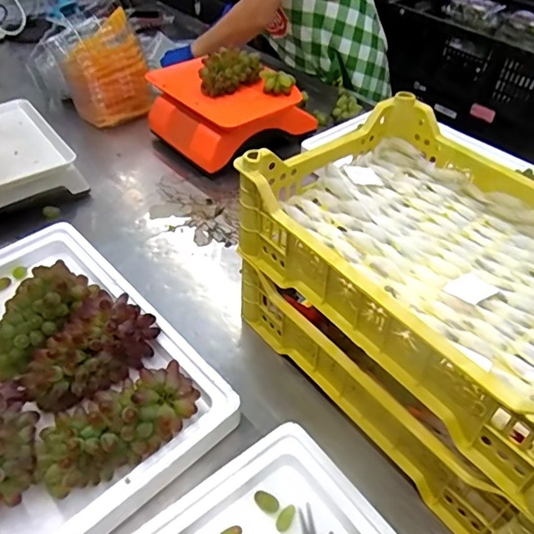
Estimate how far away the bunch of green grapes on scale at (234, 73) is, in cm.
98.8
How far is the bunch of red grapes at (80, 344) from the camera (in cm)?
60.5
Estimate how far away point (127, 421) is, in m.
0.512
